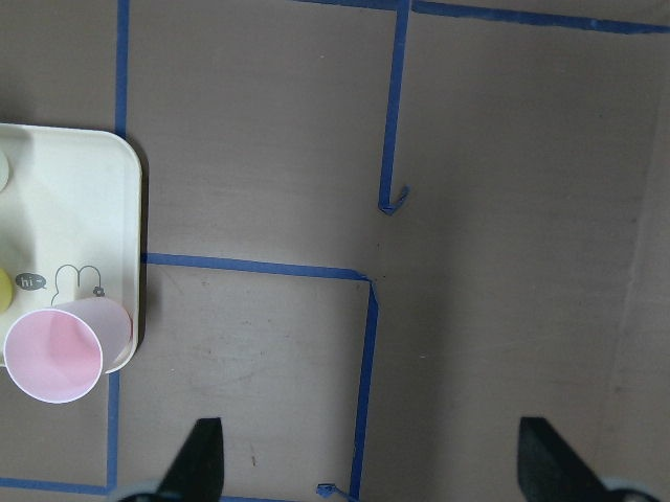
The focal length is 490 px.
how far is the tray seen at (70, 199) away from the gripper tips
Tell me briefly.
Something like 392 millimeters.
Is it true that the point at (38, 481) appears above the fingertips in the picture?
No.
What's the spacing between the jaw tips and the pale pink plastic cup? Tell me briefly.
Approximately 375 millimeters.
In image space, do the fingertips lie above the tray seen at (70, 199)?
No.
